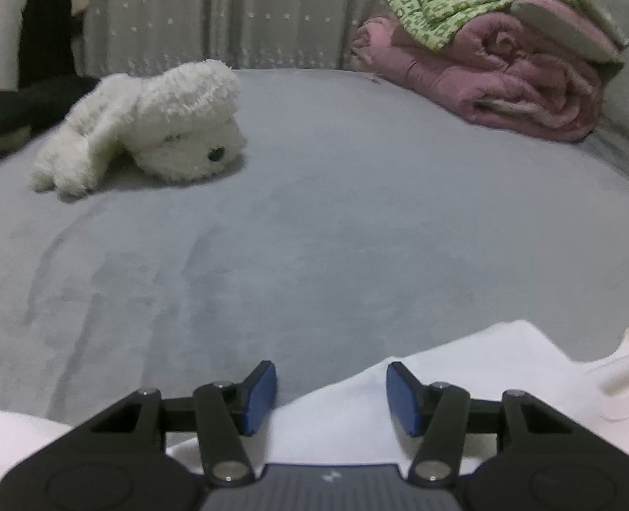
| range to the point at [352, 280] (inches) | 8 |
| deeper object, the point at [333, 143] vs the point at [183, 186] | point at [333, 143] |
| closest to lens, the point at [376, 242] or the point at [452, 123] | point at [376, 242] |
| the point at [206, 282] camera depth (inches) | 8 |
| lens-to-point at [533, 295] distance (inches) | 8 |
